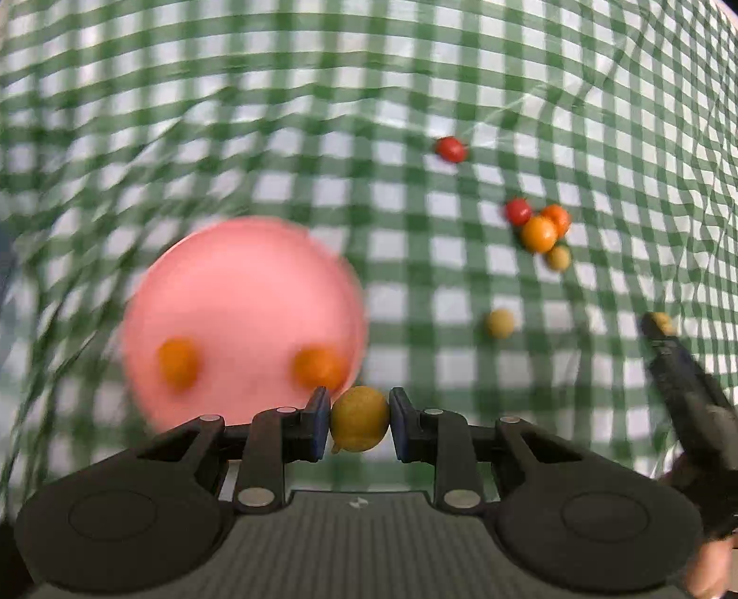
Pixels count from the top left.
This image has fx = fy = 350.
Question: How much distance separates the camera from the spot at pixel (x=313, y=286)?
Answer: 29.7 cm.

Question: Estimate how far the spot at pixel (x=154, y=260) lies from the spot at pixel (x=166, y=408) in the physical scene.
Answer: 14.4 cm.

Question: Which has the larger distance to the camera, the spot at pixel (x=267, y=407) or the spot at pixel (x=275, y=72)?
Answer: The spot at pixel (x=275, y=72).

